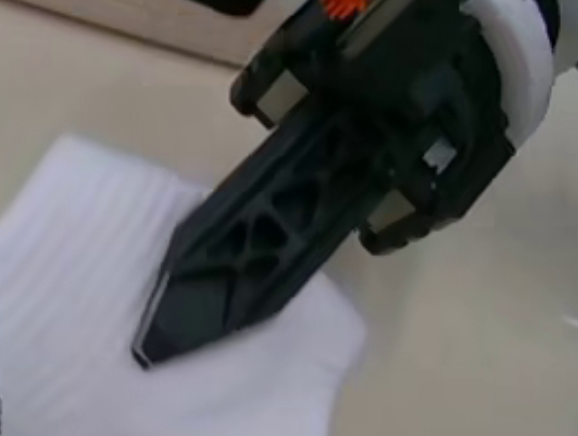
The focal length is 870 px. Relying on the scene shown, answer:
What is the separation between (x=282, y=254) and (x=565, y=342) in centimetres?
16.1

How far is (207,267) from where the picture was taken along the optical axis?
0.19 meters

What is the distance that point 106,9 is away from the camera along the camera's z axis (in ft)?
1.33

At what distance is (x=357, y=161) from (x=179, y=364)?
2.51 inches

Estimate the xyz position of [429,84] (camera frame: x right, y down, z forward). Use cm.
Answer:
(3.1, -2.9, 20.4)

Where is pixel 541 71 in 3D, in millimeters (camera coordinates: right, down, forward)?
(59, -34, 214)

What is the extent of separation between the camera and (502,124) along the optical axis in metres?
0.22

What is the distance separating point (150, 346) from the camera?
18.7 centimetres

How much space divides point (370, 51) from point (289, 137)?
2.7 cm

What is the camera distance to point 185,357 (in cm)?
19.2

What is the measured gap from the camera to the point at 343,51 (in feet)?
0.67

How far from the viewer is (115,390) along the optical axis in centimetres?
18.5

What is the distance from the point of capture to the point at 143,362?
188mm

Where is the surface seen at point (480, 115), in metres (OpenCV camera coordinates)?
(0.045, -0.024, 0.214)

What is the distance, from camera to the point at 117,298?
0.20 m

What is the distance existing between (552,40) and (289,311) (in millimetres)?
95
